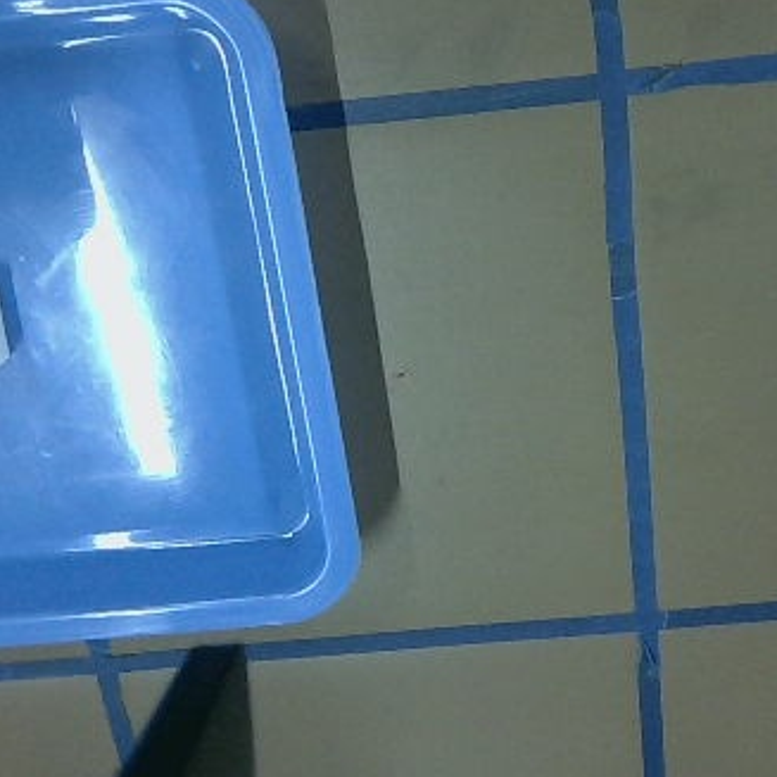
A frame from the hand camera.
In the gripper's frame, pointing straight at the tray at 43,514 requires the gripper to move down.
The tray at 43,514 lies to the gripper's left.
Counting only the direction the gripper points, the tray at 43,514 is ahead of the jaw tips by 30.7 cm.
